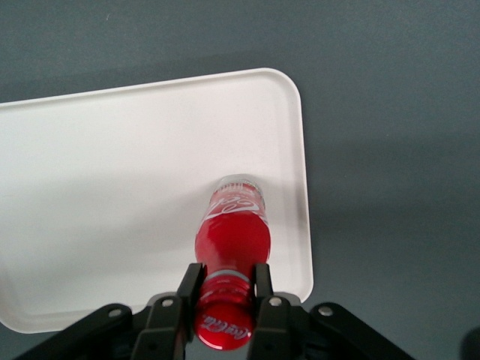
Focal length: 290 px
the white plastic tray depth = 0.305 meters
